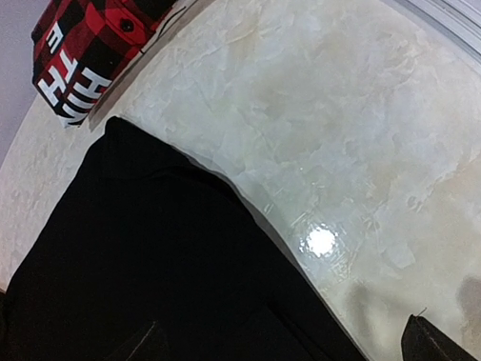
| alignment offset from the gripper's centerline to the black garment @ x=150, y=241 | 10.8 cm to the left, 6.7 cm down |
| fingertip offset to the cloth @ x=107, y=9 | 16.5 cm to the left, 12.4 cm up, 23.1 cm forward |
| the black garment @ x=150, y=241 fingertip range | 19.0 cm |
